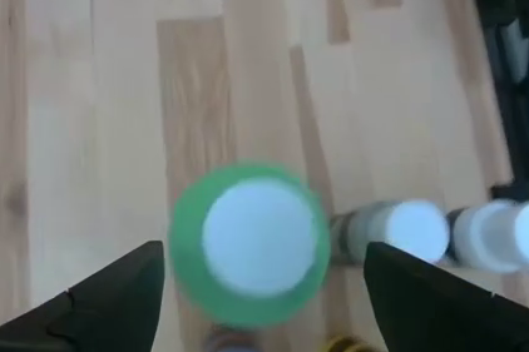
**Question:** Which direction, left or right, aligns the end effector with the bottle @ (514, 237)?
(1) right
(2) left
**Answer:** 1

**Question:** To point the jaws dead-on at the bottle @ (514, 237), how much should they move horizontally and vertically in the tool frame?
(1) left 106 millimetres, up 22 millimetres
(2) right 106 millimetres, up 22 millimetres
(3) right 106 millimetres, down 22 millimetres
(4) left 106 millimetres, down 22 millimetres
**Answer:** 3

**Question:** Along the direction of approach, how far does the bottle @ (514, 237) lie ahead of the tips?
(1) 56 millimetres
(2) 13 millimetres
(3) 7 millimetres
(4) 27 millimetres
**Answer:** 1

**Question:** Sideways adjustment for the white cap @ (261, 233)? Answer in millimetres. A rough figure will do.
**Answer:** left 5 millimetres

